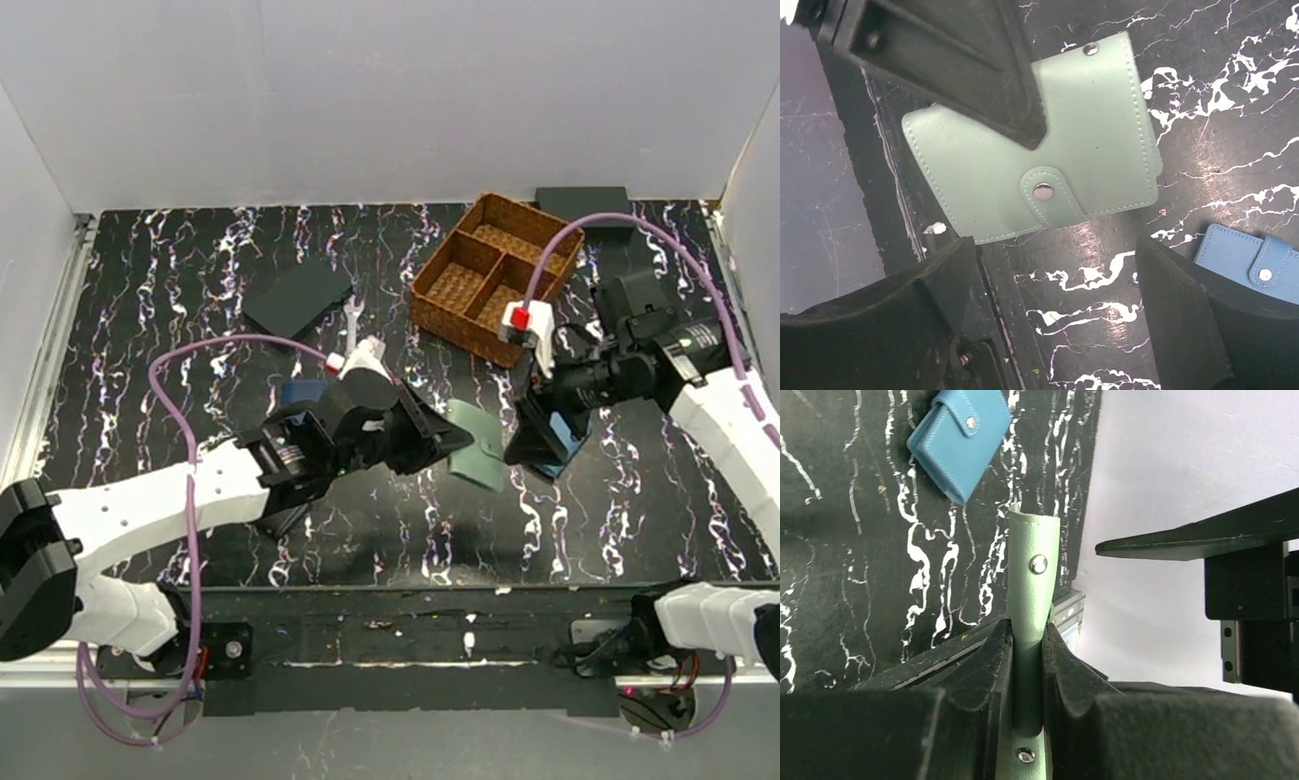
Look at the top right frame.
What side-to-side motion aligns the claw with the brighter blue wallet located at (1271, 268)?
17.0 centimeters to the right

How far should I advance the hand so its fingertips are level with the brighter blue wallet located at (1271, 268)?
around 5.2 centimeters

